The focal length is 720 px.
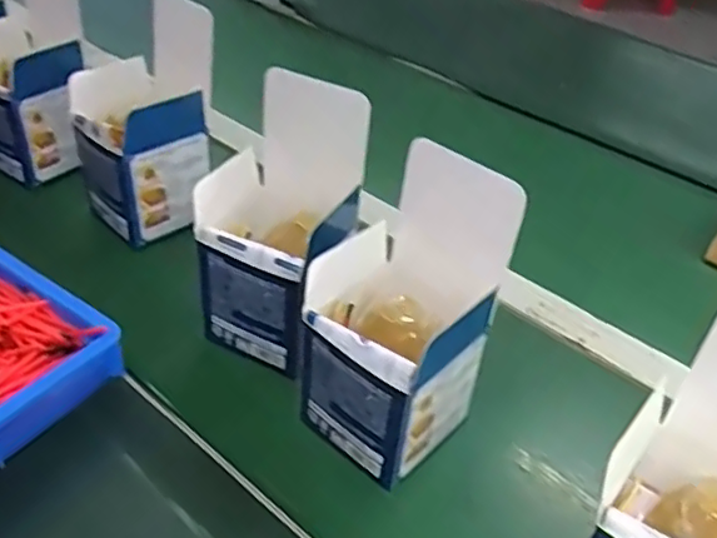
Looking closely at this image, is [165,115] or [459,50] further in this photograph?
[459,50]

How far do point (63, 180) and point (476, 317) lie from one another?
1.471 ft

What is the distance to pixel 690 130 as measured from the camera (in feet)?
3.912

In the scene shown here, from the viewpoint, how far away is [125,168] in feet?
1.863

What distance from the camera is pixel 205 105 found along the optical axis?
59.1 centimetres

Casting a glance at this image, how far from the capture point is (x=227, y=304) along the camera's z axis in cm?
50.0

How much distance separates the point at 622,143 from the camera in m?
1.252

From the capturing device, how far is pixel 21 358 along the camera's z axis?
46.0 centimetres

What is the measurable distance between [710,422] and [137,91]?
1.725 ft

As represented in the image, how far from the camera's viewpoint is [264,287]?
0.471 meters

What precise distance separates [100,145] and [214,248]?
0.631 ft

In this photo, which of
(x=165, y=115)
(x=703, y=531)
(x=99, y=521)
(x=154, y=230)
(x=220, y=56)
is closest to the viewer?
(x=703, y=531)

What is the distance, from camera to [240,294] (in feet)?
1.607

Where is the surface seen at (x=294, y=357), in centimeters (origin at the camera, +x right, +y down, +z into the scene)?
(-4.4, 6.1, 49.6)

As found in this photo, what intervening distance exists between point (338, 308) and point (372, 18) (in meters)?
0.794

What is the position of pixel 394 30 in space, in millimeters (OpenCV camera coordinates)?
(57, -379, 1151)

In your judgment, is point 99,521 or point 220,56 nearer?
point 99,521

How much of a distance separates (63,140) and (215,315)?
0.290 meters

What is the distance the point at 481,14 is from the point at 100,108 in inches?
29.48

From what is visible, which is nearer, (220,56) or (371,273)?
(371,273)

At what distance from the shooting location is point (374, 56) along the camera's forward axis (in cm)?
116.8

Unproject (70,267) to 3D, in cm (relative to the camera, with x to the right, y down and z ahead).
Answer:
(-26.4, -0.2, 66.0)

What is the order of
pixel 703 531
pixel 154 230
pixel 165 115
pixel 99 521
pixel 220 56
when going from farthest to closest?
pixel 220 56
pixel 154 230
pixel 165 115
pixel 99 521
pixel 703 531
